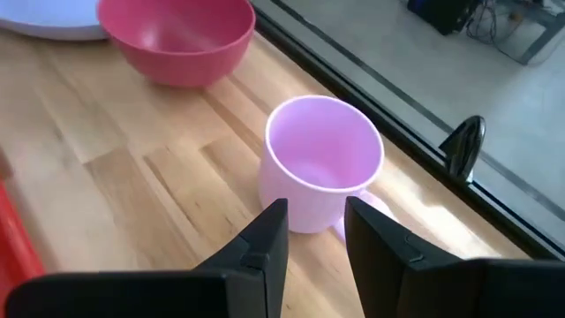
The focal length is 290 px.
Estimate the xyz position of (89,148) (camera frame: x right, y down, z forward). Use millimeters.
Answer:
(-185, -11, 264)

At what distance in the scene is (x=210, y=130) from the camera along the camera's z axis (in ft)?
0.99

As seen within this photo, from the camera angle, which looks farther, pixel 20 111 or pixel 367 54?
pixel 367 54

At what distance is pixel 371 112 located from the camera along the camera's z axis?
1.117ft

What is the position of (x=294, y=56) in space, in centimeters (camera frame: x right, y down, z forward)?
(0.8, -14.1, 39.1)

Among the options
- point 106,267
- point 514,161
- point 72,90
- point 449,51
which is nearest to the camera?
point 106,267

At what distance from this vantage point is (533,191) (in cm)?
157.6

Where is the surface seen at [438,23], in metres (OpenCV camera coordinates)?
(1.307, -1.193, 2.470)

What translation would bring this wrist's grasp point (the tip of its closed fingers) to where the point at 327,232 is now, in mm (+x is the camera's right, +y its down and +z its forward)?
(25, 47, 149)

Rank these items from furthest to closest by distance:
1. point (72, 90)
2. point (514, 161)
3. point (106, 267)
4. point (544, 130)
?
point (544, 130), point (514, 161), point (72, 90), point (106, 267)

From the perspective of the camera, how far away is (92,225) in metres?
0.23

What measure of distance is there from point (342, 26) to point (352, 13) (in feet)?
0.84

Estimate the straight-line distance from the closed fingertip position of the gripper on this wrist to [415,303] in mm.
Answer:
56

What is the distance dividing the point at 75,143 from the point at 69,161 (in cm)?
2.0

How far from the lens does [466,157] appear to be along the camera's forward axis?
0.954 ft

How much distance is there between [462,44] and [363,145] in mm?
2777

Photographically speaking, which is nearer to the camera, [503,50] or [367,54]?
[367,54]

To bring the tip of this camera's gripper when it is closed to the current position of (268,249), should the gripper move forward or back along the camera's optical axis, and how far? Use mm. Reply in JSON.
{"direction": "back", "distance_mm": 43}

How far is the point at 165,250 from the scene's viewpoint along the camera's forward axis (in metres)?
0.23

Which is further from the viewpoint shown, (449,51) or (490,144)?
(449,51)

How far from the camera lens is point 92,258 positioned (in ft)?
0.70

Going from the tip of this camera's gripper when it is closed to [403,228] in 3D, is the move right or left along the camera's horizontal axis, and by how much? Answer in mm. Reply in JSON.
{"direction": "right", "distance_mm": 21}

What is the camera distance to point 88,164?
0.836ft

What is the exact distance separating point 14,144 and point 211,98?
0.18m

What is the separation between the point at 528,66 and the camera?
2377mm

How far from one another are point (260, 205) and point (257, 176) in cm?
3.1

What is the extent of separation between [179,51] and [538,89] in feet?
9.21
